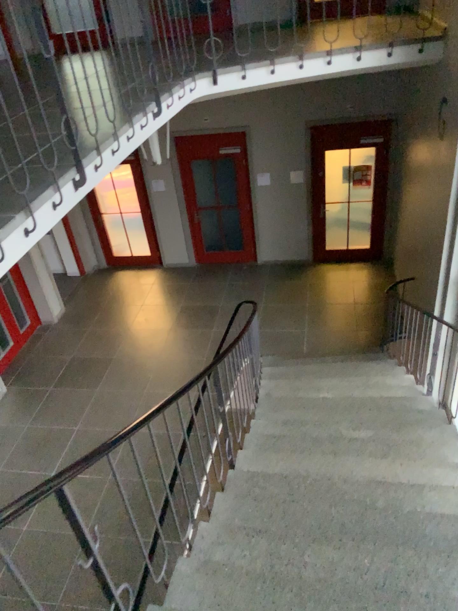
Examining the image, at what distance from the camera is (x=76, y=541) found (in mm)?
1509

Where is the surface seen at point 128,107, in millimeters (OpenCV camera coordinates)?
(-690, -1332, 3506)

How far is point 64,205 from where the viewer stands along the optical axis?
8.98 ft

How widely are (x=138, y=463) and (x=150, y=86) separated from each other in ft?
9.71

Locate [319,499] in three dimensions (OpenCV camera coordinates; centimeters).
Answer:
(53, 114, 288)

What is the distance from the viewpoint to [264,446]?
3.66 m

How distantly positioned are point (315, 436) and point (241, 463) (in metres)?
0.75

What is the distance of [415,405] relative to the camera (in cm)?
450

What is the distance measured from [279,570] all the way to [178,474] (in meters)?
0.61

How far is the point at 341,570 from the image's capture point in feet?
7.40

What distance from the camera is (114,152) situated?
345cm

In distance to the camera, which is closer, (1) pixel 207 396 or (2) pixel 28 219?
(2) pixel 28 219

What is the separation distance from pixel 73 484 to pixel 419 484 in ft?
7.52

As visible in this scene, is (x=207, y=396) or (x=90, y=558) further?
(x=207, y=396)

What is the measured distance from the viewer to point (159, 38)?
155 inches

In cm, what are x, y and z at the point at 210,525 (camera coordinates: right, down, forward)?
(-9, 118, 263)

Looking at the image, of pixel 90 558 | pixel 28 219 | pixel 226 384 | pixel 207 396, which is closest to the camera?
pixel 90 558

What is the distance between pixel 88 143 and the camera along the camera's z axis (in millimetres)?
3096

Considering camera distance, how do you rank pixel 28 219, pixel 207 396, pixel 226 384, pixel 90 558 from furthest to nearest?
pixel 226 384 > pixel 207 396 > pixel 28 219 > pixel 90 558

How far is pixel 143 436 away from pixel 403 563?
138 cm

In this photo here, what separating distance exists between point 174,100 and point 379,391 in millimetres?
3267

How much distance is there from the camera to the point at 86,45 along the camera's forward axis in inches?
112
